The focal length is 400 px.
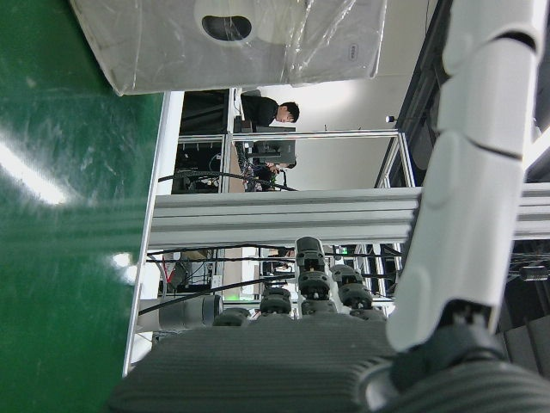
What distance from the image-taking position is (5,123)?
0.469ft

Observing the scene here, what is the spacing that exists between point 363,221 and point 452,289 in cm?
39.5

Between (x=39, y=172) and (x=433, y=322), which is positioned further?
(x=39, y=172)

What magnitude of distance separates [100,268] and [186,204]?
9.89 inches

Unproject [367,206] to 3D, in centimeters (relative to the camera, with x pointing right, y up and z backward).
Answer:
(10.4, 0.3, -45.5)

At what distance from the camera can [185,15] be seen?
0.209 m

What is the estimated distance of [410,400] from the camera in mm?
64

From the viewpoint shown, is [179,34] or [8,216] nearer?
[8,216]

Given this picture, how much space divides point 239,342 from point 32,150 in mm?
128

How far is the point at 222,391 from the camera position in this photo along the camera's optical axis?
7.2 centimetres

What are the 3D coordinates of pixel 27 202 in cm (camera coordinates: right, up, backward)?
(-9.7, 0.3, -15.5)

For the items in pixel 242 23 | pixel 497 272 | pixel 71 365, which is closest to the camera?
pixel 497 272

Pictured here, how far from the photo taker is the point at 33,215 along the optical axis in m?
0.159

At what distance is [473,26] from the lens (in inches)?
2.78

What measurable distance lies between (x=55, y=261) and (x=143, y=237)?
0.124m

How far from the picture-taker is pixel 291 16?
0.211 m

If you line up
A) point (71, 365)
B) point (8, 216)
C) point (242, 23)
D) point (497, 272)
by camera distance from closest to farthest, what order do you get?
point (497, 272) → point (8, 216) → point (71, 365) → point (242, 23)

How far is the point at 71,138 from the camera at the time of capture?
0.628 feet

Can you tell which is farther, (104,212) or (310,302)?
(104,212)

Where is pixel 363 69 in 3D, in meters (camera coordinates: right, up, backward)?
(0.050, 0.080, -0.228)

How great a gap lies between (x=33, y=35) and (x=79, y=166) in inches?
2.45

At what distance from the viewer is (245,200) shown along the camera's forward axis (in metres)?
0.468

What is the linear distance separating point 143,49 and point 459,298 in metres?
0.210
